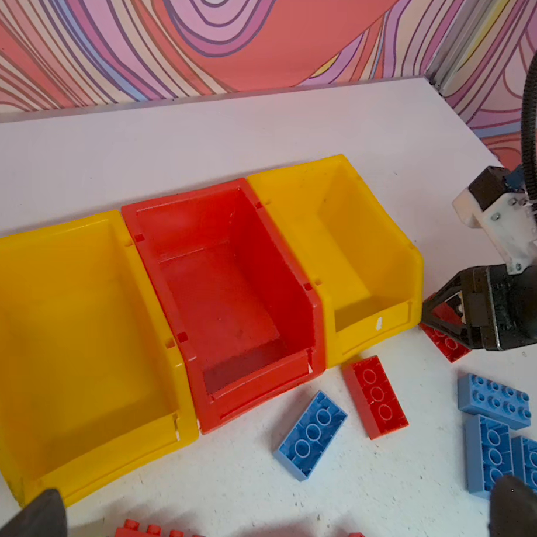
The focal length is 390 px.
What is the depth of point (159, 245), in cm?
37.8
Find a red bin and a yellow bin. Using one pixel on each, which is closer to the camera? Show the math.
Red bin: pixel (275, 262), depth ≈ 35.2 cm
Yellow bin: pixel (31, 236), depth ≈ 30.0 cm
Compare the depths: 30.0 < 35.2
Closer: yellow bin
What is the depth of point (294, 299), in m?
0.343
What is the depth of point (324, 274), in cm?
43.8
